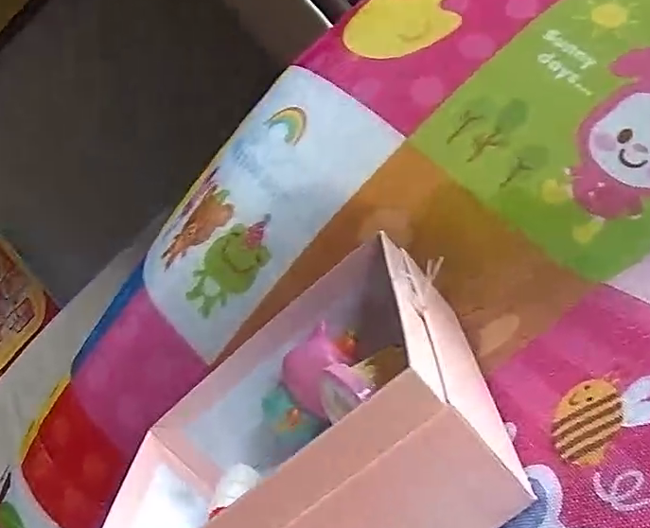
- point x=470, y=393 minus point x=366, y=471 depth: 3.9 centimeters
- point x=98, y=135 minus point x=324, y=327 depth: 92.2 centimeters
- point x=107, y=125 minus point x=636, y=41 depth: 91.3 centimeters
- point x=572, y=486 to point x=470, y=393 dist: 5.7 centimeters
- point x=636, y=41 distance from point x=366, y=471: 34.1 centimeters
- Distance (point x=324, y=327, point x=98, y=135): 106.6 centimeters
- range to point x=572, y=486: 22.2 centimeters
